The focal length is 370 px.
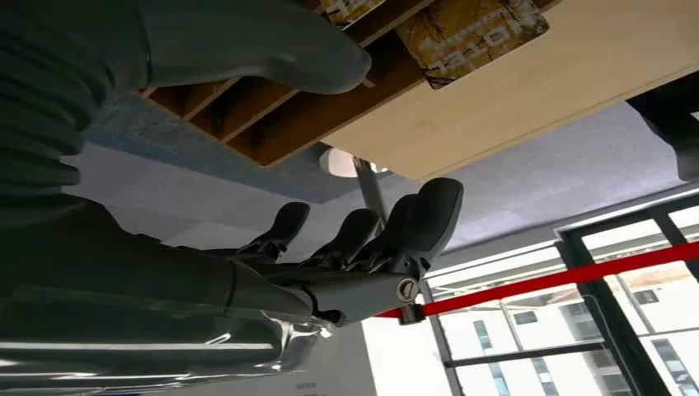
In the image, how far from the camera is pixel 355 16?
186 millimetres

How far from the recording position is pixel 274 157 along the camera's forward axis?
0.27 meters

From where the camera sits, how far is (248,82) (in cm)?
26.6
